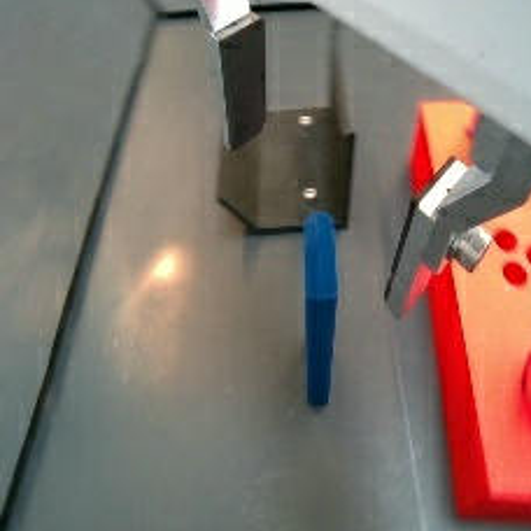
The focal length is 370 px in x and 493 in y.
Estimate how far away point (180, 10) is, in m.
0.479
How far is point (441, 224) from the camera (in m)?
0.103
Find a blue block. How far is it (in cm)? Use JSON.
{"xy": [320, 231], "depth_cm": 18.1}
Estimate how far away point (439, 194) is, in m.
0.103
